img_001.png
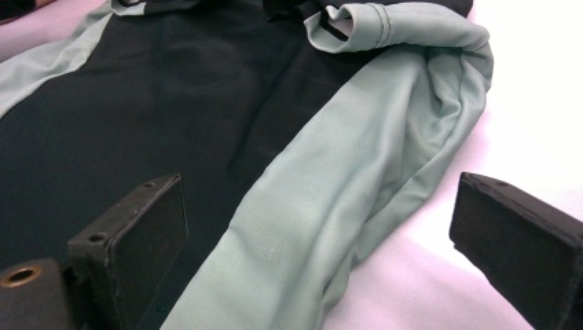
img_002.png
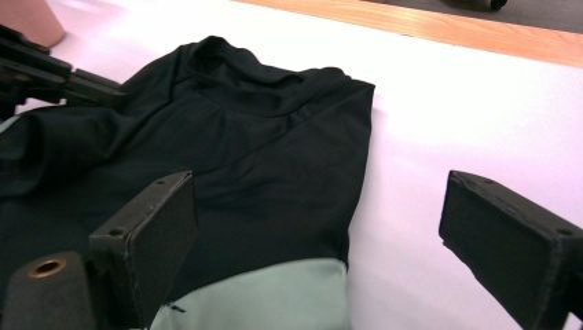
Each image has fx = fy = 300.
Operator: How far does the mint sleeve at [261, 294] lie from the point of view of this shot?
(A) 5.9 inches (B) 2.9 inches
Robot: A
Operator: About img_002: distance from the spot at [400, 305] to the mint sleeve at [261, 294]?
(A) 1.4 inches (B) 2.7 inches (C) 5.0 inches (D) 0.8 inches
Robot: B
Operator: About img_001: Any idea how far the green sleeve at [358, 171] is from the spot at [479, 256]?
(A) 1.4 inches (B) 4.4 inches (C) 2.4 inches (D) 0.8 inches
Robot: C
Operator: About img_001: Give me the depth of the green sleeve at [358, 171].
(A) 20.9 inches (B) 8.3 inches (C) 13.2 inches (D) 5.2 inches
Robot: D
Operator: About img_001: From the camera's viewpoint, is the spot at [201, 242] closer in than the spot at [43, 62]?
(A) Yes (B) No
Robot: A
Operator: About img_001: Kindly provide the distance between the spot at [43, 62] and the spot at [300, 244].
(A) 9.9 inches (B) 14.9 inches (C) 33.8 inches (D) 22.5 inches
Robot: A
